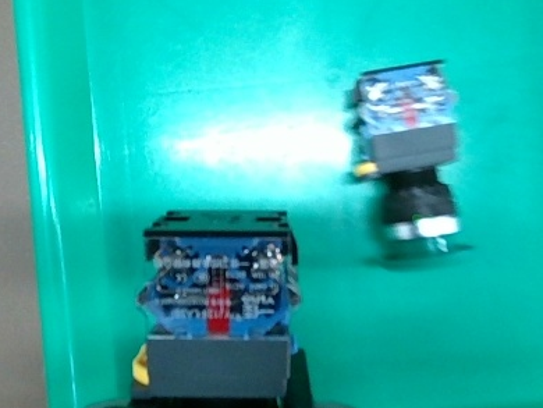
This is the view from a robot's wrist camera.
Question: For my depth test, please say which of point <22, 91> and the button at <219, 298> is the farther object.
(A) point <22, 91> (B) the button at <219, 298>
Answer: (A) point <22, 91>

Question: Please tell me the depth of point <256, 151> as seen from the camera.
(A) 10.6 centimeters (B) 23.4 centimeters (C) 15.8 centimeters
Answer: (B) 23.4 centimeters

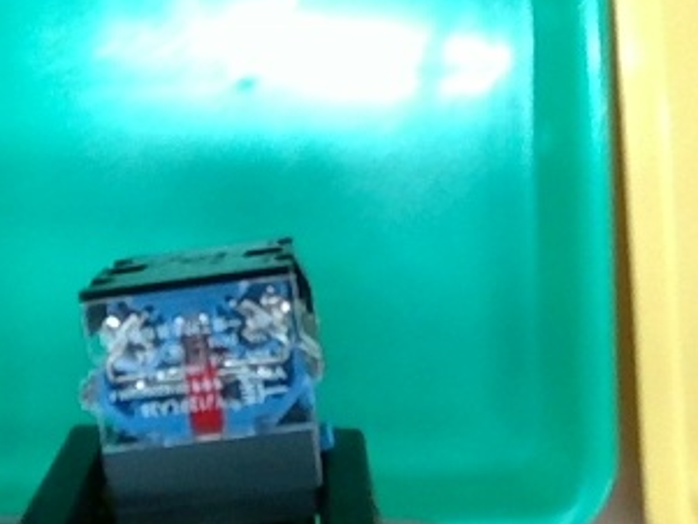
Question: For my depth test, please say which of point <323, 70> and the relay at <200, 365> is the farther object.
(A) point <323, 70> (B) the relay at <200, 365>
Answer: (A) point <323, 70>

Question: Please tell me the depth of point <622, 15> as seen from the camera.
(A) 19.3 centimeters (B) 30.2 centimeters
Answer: (B) 30.2 centimeters

